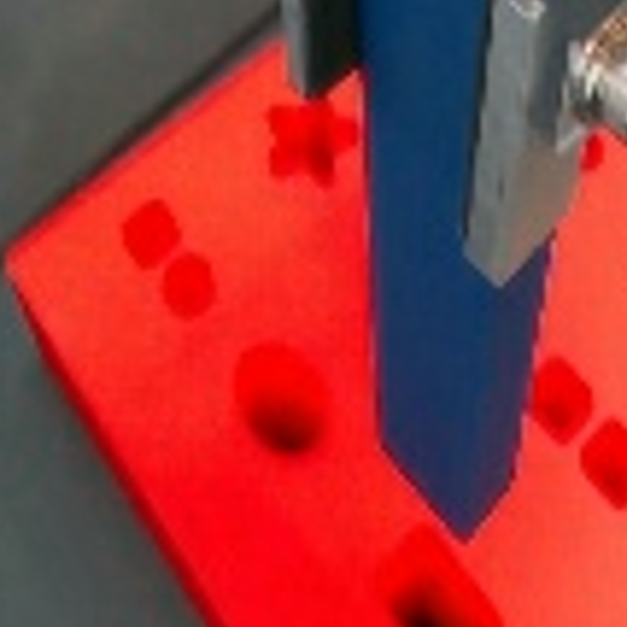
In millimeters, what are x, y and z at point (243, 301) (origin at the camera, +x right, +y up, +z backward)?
(-25, 3, -333)

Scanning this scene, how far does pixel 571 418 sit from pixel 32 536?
203mm

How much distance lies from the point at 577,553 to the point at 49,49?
282 millimetres

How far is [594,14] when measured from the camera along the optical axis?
0.117m

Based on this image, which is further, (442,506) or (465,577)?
(465,577)

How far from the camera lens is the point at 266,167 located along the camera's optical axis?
1.187ft

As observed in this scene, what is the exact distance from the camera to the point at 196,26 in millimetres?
450

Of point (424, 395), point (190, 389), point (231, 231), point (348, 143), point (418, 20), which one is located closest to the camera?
point (418, 20)

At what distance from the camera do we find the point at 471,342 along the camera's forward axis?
0.188m

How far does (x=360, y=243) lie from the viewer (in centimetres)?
34.2

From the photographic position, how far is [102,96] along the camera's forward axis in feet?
1.408

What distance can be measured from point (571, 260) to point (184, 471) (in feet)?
0.488

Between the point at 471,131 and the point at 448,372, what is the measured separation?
0.211 feet

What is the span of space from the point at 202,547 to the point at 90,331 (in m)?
0.079

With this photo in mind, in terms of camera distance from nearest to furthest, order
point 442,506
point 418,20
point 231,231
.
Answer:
point 418,20 < point 442,506 < point 231,231

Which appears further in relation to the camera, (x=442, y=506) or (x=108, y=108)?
(x=108, y=108)

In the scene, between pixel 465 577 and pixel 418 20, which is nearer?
pixel 418 20

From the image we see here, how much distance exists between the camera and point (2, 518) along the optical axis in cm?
35.7

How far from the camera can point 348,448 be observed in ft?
0.992

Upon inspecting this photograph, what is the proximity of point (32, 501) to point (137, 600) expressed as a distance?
0.180 feet

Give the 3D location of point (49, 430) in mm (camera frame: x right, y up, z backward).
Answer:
(-105, -35, -373)

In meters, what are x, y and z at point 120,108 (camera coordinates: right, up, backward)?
(-0.090, 0.072, -0.433)

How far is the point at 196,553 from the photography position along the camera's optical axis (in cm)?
28.9
